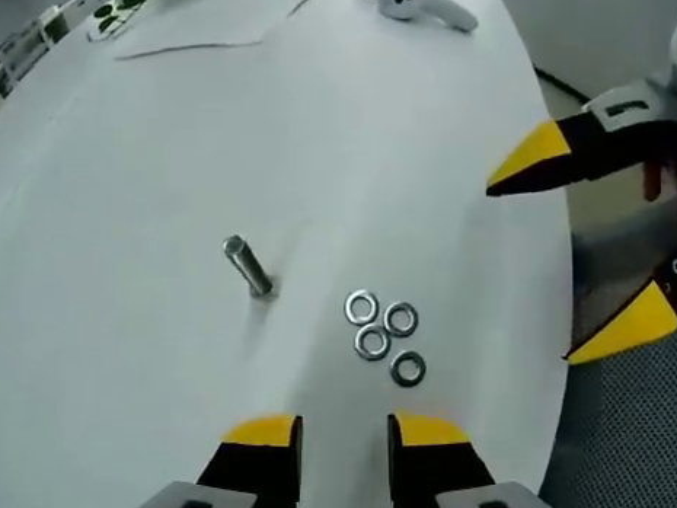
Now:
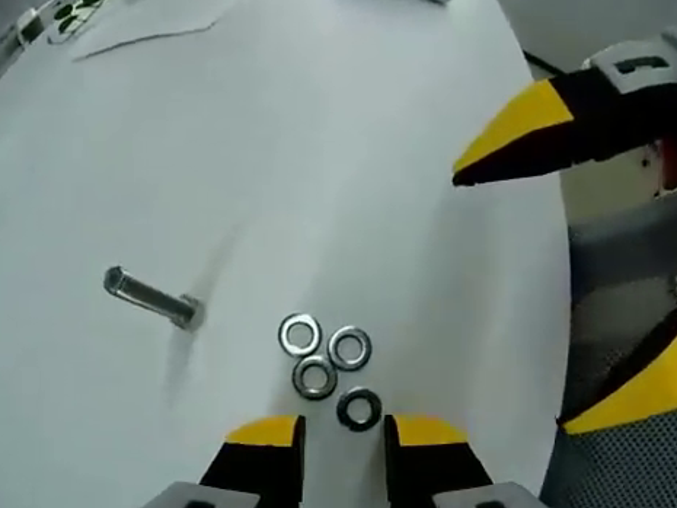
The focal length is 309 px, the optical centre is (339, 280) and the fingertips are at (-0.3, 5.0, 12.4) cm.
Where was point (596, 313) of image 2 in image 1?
[594, 305]
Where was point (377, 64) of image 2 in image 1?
[415, 89]
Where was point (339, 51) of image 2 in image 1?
[381, 75]
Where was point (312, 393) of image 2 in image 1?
[370, 355]
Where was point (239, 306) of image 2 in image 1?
[310, 283]
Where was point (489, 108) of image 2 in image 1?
[509, 131]
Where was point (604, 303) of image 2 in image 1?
[601, 297]
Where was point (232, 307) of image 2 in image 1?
[300, 287]
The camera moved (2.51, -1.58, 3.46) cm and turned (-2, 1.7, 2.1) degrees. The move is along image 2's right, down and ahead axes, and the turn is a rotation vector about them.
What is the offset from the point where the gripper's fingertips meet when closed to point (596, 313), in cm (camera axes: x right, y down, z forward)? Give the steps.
Same point in image 1: (594, 305)
Lens distortion: too large to triangulate
Depth ≈ 13.7 cm
Right of the camera ≈ 15.4 cm
Down from the camera ≈ 2.0 cm
Offset = (right, down, depth) − fingertips = (15.4, 2.0, 13.7) − (-0.3, 5.0, 12.4) = (15.7, -3.0, 1.3) cm
Between the fingers? no
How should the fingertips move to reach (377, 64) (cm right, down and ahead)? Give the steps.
Same point in image 1: (415, 89)
Lens distortion: too large to triangulate
Depth ≈ 19.1 cm
Right of the camera ≈ 2.9 cm
Down from the camera ≈ -16.4 cm
Offset = (right, down, depth) − fingertips = (2.9, -16.4, 19.1) − (-0.3, 5.0, 12.4) = (3.2, -21.4, 6.7) cm
Between the fingers? no
